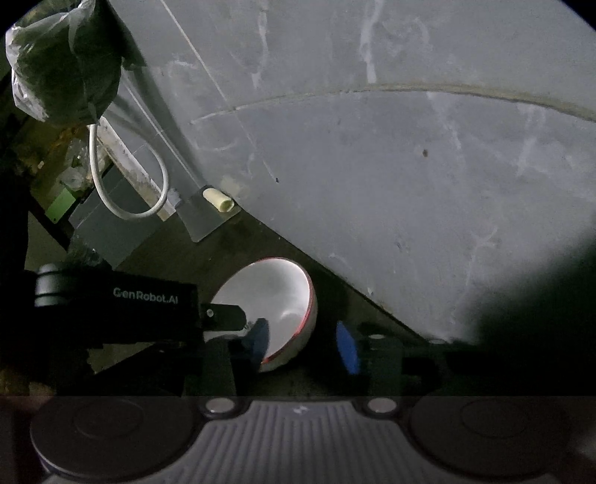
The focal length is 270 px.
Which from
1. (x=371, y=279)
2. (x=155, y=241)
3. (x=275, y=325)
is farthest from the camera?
(x=155, y=241)

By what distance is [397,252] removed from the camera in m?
0.11

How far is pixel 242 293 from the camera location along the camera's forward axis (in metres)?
0.19

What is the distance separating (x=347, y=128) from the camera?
0.257 ft

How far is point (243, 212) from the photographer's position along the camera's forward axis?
0.35 m

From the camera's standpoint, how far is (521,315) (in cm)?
6.5

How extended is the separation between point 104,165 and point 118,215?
73.5 centimetres

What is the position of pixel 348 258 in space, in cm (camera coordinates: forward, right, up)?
(16.5, 2.7, 0.1)

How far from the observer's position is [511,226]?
5.2 centimetres

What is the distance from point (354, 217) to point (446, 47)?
91 millimetres

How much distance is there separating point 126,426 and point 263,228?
0.27 metres

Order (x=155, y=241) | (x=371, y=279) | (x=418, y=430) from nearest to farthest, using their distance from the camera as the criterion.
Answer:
(x=418, y=430) → (x=371, y=279) → (x=155, y=241)

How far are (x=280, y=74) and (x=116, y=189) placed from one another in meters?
1.14

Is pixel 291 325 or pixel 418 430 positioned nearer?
pixel 418 430

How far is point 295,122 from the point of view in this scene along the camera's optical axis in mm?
99

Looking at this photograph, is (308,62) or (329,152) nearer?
(308,62)

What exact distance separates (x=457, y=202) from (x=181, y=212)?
0.46 m

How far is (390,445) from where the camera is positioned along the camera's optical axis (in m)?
0.04

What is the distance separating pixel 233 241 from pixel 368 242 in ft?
0.69

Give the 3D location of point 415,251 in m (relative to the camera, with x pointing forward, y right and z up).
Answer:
(0.100, 0.043, 0.003)

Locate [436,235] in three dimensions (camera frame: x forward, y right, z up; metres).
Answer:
(0.082, 0.043, 0.008)

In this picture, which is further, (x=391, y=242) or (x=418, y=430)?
(x=391, y=242)

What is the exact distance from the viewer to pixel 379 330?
0.532 feet
